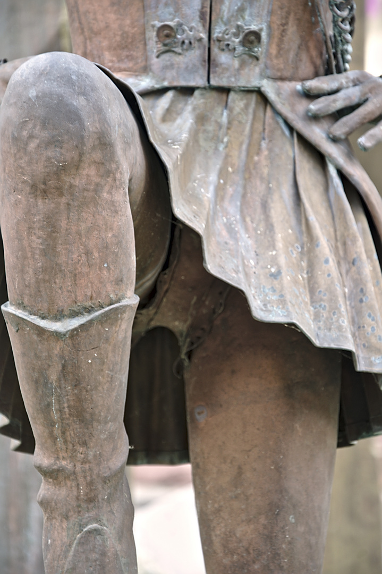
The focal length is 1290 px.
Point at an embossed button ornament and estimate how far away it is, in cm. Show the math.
Position in the image: (175, 36)
Opposite edges: (155, 36), (203, 37)
Size in pixels = √((203 − 155)² + (37 − 36)²) = 48 px
True size ≈ 6.8 cm
Distance = focal length × true size ÷ size in pixels = 1290 × 6.8 ÷ 48 = 182.8 cm
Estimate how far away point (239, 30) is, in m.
1.82
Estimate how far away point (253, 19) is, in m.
1.83
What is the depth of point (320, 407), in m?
1.82
